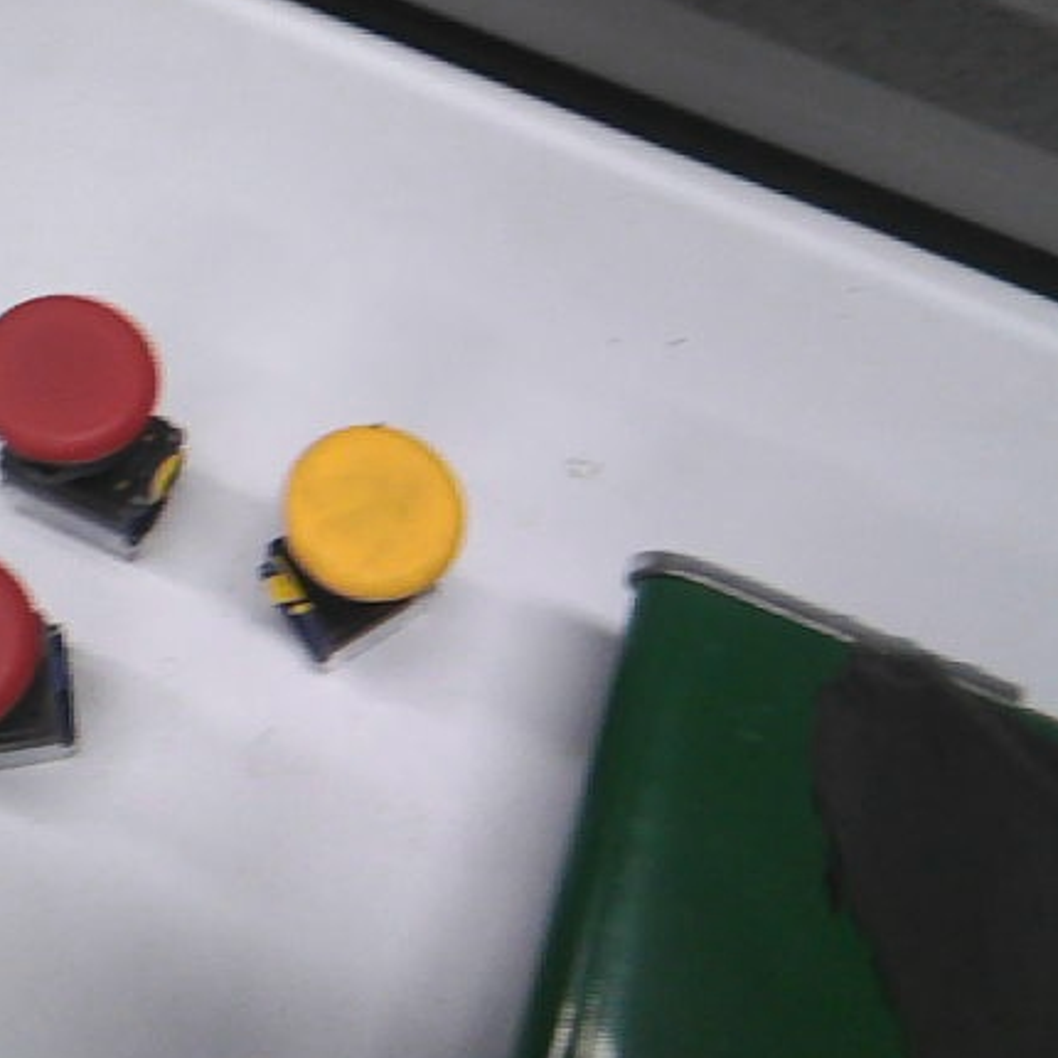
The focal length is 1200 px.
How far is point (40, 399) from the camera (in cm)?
24.7
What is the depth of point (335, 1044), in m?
0.274
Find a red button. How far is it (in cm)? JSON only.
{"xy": [62, 365], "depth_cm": 25.0}
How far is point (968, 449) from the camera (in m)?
0.354
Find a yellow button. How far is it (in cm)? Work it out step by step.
Pixel: (375, 508)
Edge pixels: (286, 513), (463, 513)
Apparent size = 463 - 286 = 177 px
True size ≈ 3.6 cm
Distance from the camera = focal length · true size / apparent size = 1200 · 3.6 / 177 = 24.4 cm
